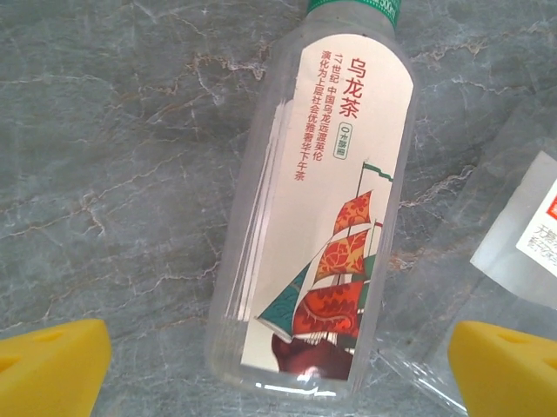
(1) Along the viewing direction, how far away is the point at x=351, y=138?
A: 11.5 centimeters B: 23.8 centimeters
Solution: A
(2) Along the viewing direction, how far away is the point at x=352, y=248?
A: 20.2 centimeters B: 11.4 centimeters
Solution: B
(3) Along the viewing direction, how far away is the point at x=109, y=66?
A: 16.8 centimeters B: 28.1 centimeters C: 47.0 centimeters D: 10.0 centimeters
Solution: A
(4) Along the viewing direction, how far away is the point at x=410, y=156?
A: 12.3 centimeters B: 8.0 centimeters C: 18.7 centimeters
Solution: C
(5) Along the viewing direction, how far away is the point at x=43, y=225?
A: 16.3 centimeters B: 28.9 centimeters C: 9.2 centimeters
Solution: A
(6) Along the viewing direction, how far away is the point at x=356, y=215?
A: 5.3 centimeters B: 11.5 centimeters
Solution: B
(7) From where this photo was taken, how far away is the point at x=20, y=251?
A: 60.3 centimeters B: 31.2 centimeters C: 16.1 centimeters
Solution: C
